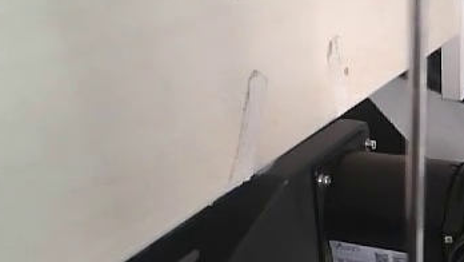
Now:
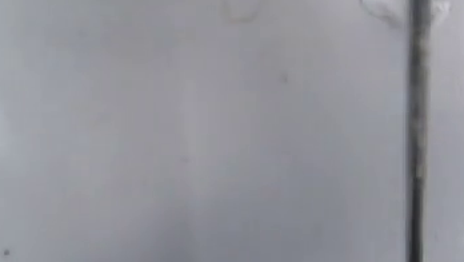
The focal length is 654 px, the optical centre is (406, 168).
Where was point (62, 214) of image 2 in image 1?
out of view
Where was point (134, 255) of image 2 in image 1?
out of view
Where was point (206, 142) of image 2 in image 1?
out of view
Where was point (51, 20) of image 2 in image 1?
out of view
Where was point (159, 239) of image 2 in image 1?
out of view
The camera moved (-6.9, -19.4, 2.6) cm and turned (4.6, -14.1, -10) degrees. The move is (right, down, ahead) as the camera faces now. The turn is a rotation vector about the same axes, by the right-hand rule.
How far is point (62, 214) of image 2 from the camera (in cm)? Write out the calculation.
Match in image 1: out of view, so can't triangulate
Depth by eye: about 12.1 cm
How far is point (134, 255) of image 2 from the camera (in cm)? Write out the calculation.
Match in image 1: out of view, so can't triangulate
Depth by eye: about 13.4 cm
